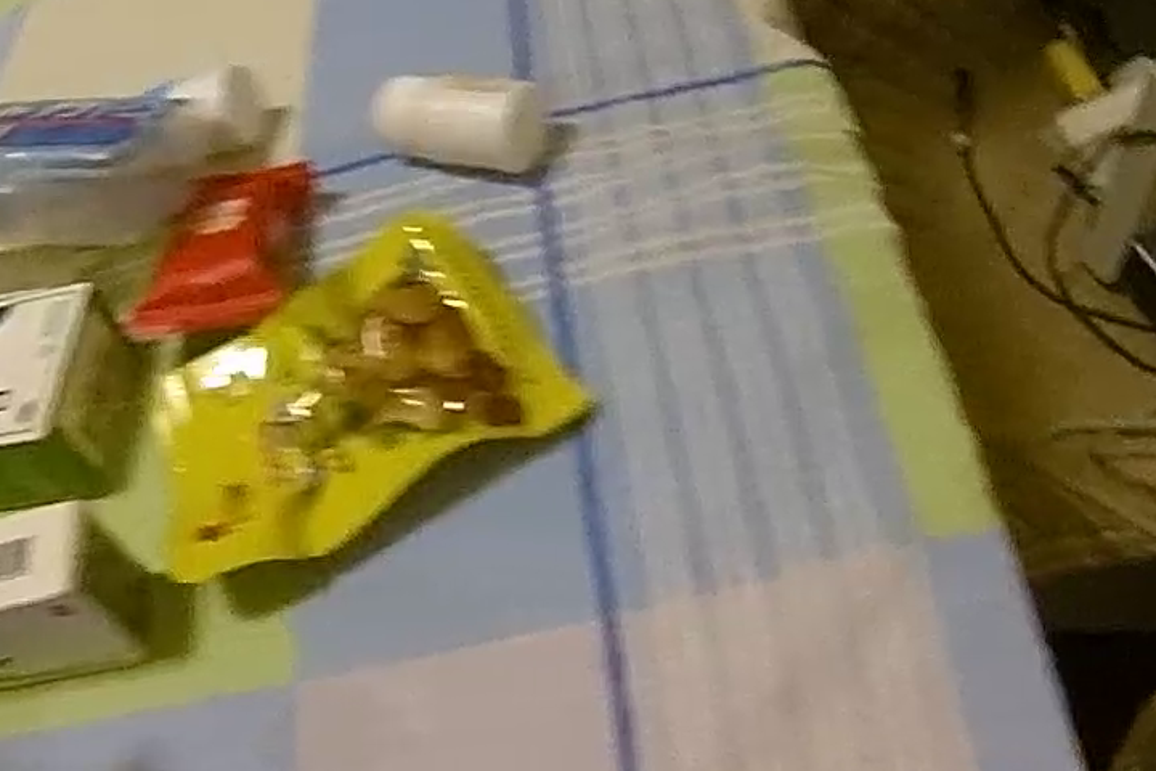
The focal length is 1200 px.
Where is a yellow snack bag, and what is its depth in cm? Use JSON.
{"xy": [407, 358], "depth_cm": 29.9}
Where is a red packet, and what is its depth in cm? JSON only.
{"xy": [219, 270], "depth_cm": 32.4}
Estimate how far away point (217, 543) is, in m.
0.278
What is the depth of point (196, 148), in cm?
34.1
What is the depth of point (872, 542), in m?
0.267
